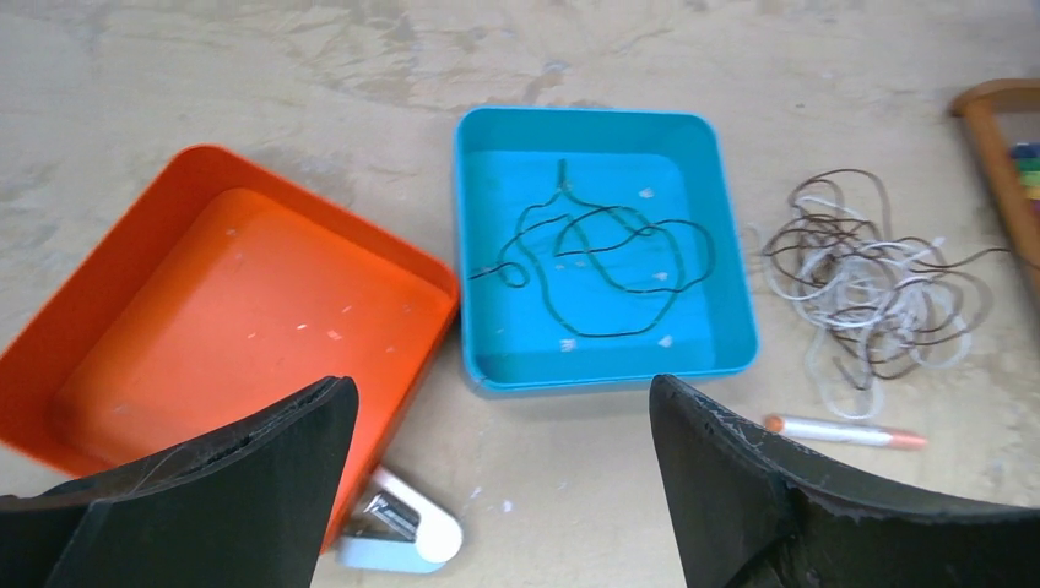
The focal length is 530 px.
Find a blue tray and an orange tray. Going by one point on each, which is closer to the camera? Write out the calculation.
Blue tray: pixel (640, 158), depth ~ 41.7 cm
Orange tray: pixel (243, 293), depth ~ 33.9 cm
Compare the depths: 33.9 < 41.7
Closer to the camera: orange tray
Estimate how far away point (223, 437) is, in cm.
9.5
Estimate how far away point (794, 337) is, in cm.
40.0
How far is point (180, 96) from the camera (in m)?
0.37
